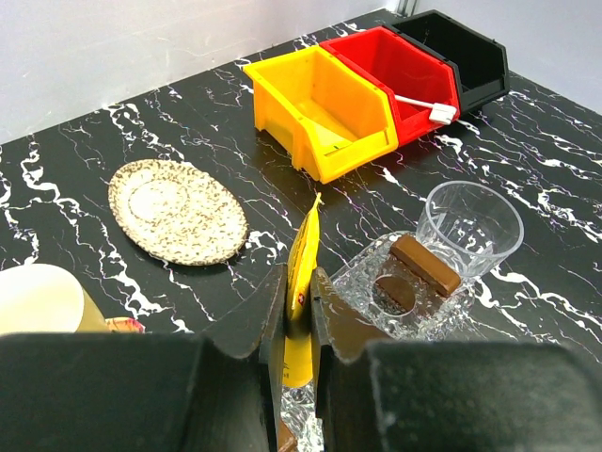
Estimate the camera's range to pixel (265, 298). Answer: About 106 mm
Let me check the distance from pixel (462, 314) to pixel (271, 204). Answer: About 234 mm
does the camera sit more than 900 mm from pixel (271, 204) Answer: No
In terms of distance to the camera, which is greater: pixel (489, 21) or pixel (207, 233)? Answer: Pixel (489, 21)
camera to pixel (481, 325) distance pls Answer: About 353 mm
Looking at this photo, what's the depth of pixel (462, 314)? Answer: About 358 mm
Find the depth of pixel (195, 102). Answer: About 538 mm
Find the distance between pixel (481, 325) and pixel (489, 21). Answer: About 636 mm
